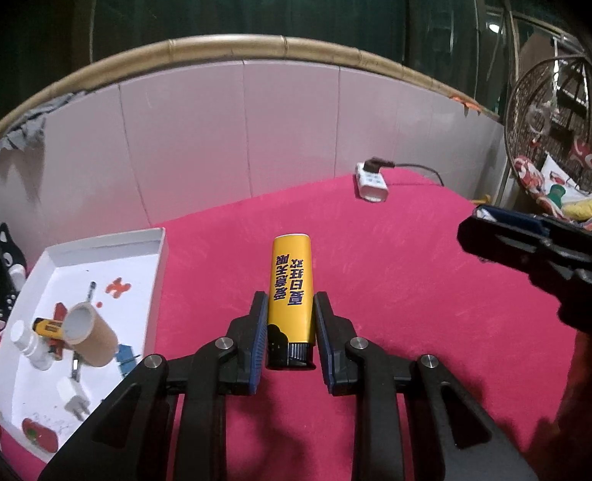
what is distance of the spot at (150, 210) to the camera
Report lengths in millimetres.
It's roughly 337 mm from the lens.

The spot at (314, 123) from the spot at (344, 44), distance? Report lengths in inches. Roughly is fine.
Looks like 13 in.

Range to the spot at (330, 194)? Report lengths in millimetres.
Looks like 436 mm.

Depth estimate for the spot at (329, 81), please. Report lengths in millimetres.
Maybe 371 mm.

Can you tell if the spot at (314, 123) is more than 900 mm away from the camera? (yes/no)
no

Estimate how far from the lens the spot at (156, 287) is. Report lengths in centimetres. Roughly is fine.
Approximately 22 cm.

